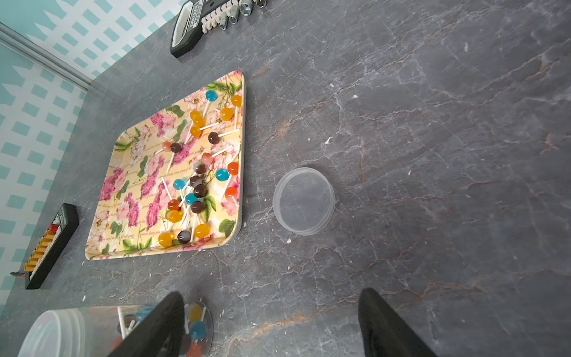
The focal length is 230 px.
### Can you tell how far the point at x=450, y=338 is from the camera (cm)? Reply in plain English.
That's 14.0 centimeters.

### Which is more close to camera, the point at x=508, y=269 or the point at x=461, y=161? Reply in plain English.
It looks like the point at x=508, y=269 is nearer.

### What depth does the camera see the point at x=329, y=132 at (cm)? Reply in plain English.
Close to 22.2 centimeters.

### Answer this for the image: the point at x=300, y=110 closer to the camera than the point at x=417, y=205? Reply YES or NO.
NO.

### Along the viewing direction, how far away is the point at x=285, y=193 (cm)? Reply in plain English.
Roughly 21.6 centimeters.

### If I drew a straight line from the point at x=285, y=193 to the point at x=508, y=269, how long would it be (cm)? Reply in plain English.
Roughly 15.3 centimeters in a straight line.

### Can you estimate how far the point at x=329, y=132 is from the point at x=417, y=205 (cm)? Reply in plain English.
9.4 centimeters

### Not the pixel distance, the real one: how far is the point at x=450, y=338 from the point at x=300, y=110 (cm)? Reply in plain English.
Somewhere around 20.6 centimeters.

